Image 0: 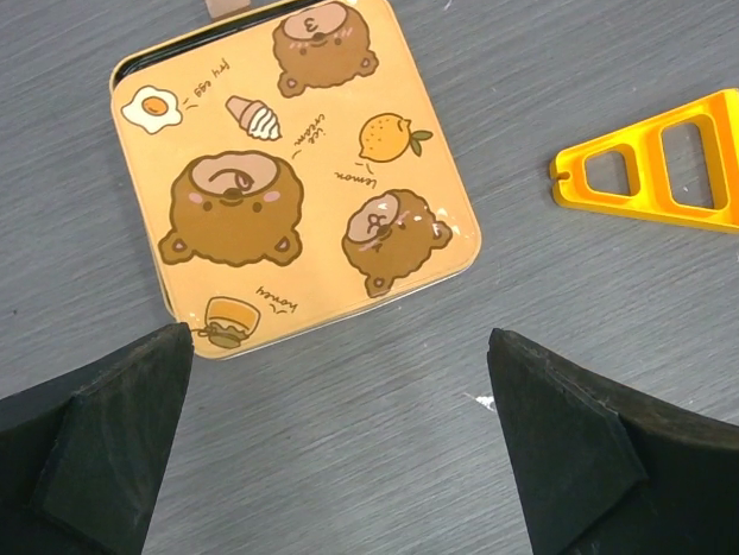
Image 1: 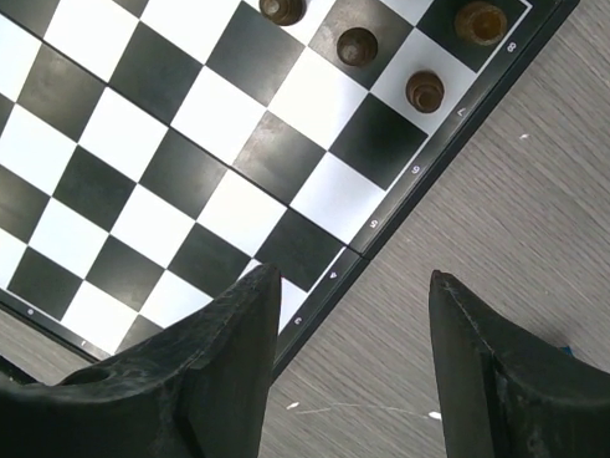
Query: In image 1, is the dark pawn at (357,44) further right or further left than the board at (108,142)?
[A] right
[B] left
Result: [A]
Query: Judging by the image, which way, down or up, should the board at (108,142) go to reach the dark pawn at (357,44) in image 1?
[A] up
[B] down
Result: [A]
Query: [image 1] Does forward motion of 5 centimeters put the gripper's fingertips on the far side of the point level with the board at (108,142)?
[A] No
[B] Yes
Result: [A]
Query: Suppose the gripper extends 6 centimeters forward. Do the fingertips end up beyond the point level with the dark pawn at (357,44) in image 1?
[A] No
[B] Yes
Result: [A]
